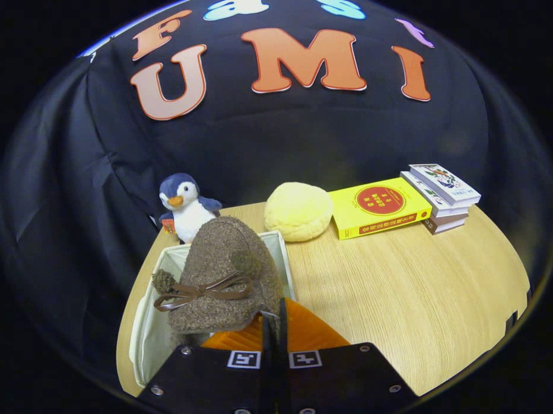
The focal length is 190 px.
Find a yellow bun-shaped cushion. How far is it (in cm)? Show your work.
Location: (299, 211)
Opposite edges: (265, 204), (329, 221)
Size in the image = √((329 − 265)² + (221 − 204)²) = 66 px
Physical size ≈ 15.3 cm
Distance from the camera = focal length × physical size / size in the image = 190 × 15.3 / 66 = 44.0 cm
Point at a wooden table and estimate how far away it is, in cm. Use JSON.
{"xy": [413, 296], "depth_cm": 28.0}
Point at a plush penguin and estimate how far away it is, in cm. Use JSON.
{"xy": [184, 207], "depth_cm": 44.0}
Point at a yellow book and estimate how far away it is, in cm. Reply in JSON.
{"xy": [380, 207], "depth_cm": 44.0}
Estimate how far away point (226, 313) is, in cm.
10.2
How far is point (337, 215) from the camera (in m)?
0.46
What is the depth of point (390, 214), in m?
0.41
